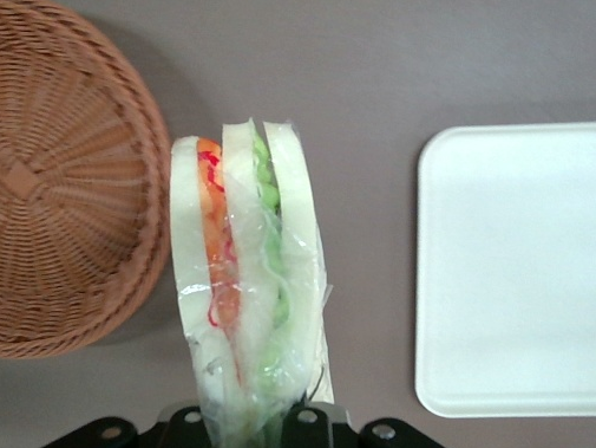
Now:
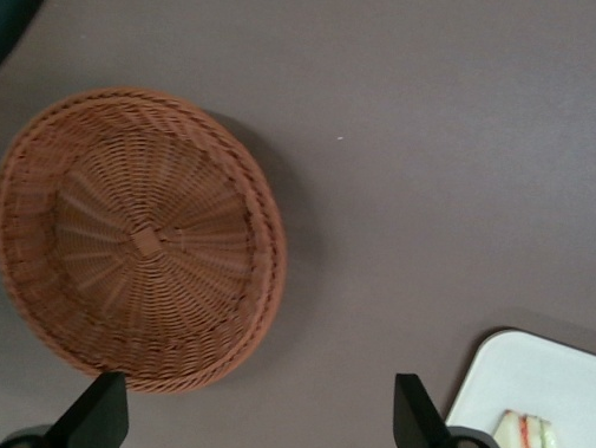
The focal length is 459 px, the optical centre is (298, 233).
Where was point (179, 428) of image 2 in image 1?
[140, 394]
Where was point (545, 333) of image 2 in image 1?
[483, 125]
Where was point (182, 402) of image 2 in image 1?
[132, 362]
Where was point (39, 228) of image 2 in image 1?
out of view
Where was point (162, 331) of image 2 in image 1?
[77, 282]
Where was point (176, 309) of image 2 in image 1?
[82, 248]
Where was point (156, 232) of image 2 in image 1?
[28, 166]
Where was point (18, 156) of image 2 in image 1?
out of view
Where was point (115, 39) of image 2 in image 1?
out of view
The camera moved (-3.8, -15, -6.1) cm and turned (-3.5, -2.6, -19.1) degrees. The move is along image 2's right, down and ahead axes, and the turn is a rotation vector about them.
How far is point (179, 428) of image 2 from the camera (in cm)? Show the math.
In image 1: (140, 394)
Lens distortion: small
Without the rotation = (140, 394) rotated by (3.5, 2.6, 19.1) degrees = (127, 307)
Parallax in y = 307 - 428 = -121 px
Pixels from centre = 307 - 233 = 74 px
Depth = (focal length * move down - pixels from centre * move ahead) / parallax = (459 * (-15) - 74 * (-6.1)) / (-121) = (-6885 - (-451.4)) / (-121) = -6433.6 / (-121) = 53.2 cm
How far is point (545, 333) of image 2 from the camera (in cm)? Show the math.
In image 1: (483, 125)
Lens distortion: small
Without the rotation = (483, 125) rotated by (3.5, 2.6, 19.1) degrees = (541, 166)
Parallax in y = 166 - 333 = -167 px
Pixels from centre = 166 - 233 = -67 px
Depth = (focal length * move down - pixels from centre * move ahead) / parallax = (459 * (-15) - (-67) * (-6.1)) / (-167) = (-6885 - 408.7) / (-167) = -7293.7 / (-167) = 43.7 cm
